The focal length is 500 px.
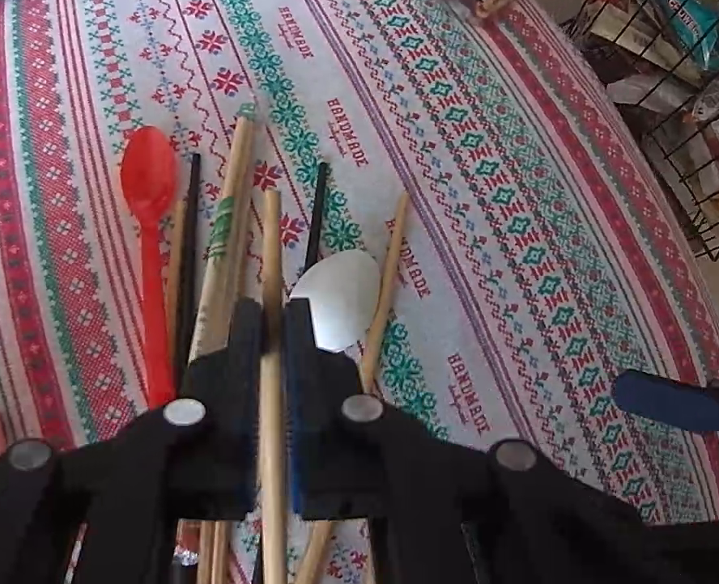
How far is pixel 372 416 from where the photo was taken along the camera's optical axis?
0.08 m

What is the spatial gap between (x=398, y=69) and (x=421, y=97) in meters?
0.02

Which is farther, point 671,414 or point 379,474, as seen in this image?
point 671,414

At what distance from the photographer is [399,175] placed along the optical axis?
24.3 centimetres

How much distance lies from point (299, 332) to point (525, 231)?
0.18m

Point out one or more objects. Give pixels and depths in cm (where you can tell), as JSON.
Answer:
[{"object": "red plastic spoon", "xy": [151, 231], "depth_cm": 19.7}, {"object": "patterned tablecloth", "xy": [495, 134], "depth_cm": 26.5}, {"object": "black chopstick", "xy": [189, 247], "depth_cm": 20.5}, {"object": "white plastic spoon", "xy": [339, 300], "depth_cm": 20.5}, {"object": "bamboo chopstick", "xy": [273, 409]}]

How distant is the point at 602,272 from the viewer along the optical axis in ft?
0.84

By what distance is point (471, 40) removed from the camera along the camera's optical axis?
0.28m

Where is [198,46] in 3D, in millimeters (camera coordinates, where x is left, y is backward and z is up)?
(84, -231, 130)

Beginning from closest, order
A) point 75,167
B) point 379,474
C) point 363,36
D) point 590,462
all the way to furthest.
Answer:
point 379,474 < point 75,167 < point 590,462 < point 363,36

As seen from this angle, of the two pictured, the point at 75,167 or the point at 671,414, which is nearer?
the point at 671,414

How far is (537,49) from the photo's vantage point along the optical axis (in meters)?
0.29

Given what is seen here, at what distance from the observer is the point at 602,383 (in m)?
0.24

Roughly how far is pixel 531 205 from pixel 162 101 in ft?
0.66

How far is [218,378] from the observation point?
0.09 m

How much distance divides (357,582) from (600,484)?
13.0cm

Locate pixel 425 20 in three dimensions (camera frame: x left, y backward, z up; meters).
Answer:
(-0.047, -0.276, 0.165)

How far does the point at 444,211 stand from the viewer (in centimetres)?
24.4
